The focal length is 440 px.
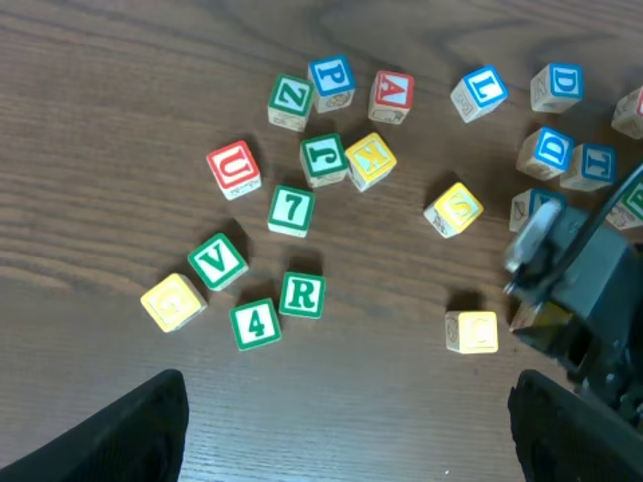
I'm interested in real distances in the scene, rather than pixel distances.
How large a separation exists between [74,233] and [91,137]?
0.08 meters

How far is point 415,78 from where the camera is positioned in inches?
14.85

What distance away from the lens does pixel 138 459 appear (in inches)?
3.17

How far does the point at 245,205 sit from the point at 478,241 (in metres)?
0.20

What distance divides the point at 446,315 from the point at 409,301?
0.03 m

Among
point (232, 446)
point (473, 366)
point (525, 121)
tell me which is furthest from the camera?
point (525, 121)

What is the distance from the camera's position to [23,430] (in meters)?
0.31

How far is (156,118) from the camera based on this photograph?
35.4 cm

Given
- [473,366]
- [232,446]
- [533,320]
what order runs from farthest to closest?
[473,366] > [232,446] > [533,320]

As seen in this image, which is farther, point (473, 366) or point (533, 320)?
point (473, 366)

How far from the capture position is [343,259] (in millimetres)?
349

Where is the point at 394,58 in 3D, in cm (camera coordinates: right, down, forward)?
(6.4, -16.1, 37.8)

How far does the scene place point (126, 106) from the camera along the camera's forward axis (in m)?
0.35

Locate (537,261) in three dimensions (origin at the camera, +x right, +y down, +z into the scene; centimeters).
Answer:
(12.0, 1.1, 23.4)

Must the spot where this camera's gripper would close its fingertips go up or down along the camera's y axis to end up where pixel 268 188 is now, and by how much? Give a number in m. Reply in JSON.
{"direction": "up", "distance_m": 0.076}

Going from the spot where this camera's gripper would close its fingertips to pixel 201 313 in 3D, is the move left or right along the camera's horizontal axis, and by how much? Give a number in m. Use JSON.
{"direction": "left", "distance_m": 0.095}

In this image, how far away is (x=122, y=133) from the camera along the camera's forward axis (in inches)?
13.78

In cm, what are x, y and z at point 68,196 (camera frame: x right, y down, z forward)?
(-19.1, -3.4, 33.9)

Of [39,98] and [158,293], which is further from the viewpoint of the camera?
[39,98]

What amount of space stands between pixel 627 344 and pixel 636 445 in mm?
222

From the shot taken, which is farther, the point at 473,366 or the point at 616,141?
the point at 616,141

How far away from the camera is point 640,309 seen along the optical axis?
0.23 meters

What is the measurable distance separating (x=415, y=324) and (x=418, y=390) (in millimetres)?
51

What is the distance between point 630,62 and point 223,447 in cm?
49.6

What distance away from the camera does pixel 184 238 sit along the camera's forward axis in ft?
1.12

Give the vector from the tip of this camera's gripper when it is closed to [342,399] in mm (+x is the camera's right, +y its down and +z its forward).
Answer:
(12, 88, 238)

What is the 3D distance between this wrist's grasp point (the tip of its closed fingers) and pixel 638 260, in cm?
23.1
